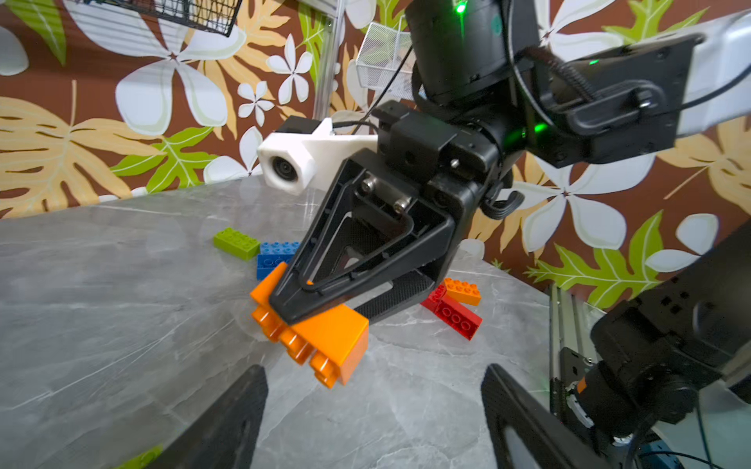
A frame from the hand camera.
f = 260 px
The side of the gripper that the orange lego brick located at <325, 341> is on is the left.
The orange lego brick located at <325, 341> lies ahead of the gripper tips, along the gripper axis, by 3 centimeters.
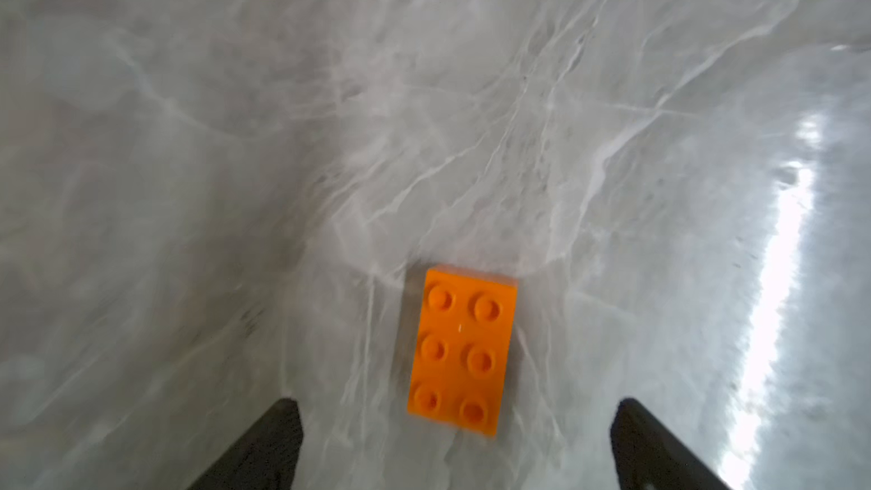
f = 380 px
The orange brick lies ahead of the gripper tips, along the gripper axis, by 3 centimeters.
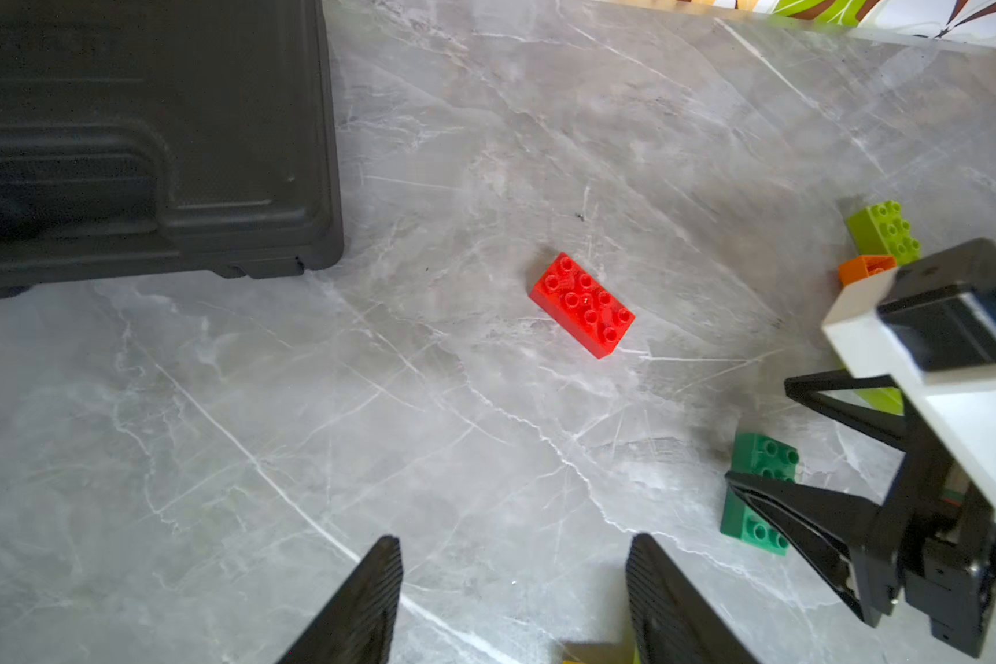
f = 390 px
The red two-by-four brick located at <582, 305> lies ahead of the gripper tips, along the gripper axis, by 17 centimeters.
